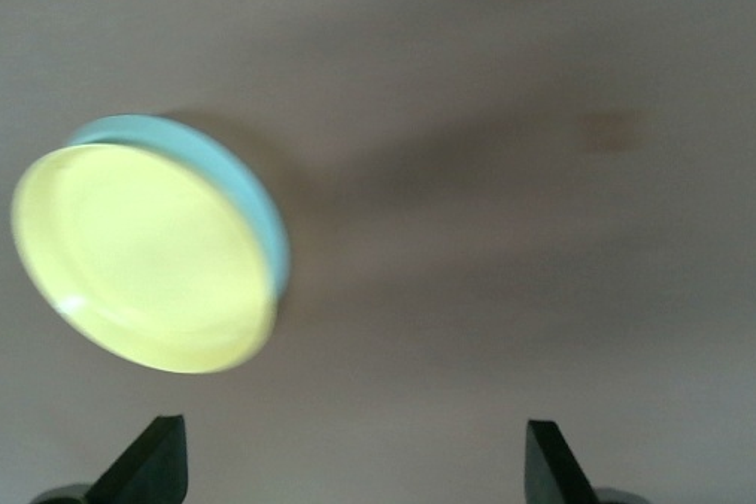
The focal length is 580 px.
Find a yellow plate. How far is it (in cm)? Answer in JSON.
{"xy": [137, 251], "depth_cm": 40.9}
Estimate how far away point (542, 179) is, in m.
0.337
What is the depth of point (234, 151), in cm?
37.4
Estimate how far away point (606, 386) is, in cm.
39.8
